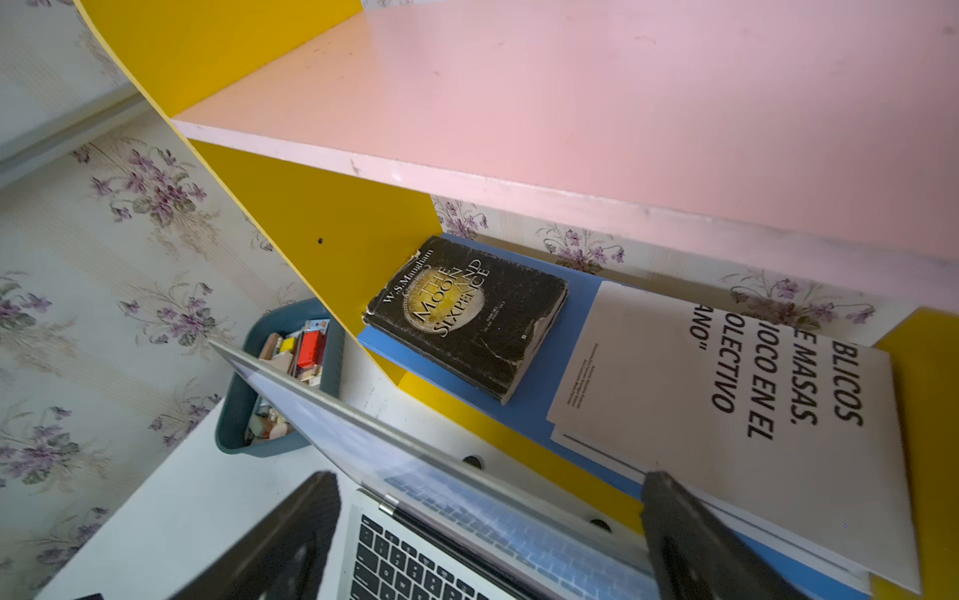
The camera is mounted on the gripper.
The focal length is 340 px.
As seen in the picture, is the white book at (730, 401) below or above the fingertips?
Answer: above
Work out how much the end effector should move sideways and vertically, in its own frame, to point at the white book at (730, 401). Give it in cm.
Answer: 19.0 to the right / 9.5 down
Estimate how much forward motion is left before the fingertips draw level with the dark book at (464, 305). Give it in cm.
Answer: 29.5
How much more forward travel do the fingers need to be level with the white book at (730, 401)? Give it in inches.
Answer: 5.5
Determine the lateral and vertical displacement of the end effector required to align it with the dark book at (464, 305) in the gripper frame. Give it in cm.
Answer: 2.4 to the left / 10.0 down
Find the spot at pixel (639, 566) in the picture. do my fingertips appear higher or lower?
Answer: higher
